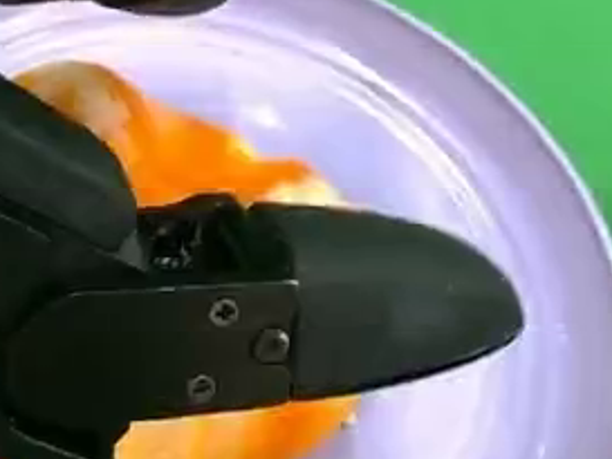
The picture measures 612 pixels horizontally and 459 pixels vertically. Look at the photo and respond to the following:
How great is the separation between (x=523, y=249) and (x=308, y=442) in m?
0.09

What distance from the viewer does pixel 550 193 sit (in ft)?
0.77

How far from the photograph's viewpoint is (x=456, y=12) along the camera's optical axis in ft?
1.02

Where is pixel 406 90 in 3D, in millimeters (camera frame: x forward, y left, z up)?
(255, -29, 41)

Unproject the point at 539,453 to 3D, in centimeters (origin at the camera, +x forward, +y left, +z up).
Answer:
(20.0, -5.1, -4.8)

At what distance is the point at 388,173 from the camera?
0.798 feet

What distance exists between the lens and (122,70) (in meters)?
0.24

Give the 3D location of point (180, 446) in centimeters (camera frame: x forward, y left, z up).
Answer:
(15.8, 2.2, -3.7)

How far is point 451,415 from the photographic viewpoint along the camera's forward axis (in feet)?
0.68

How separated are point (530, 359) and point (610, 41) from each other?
0.538 ft

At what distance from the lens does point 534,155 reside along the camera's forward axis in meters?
0.24

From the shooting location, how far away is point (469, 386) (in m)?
0.21

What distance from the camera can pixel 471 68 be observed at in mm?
247

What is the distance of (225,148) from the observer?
0.19 metres
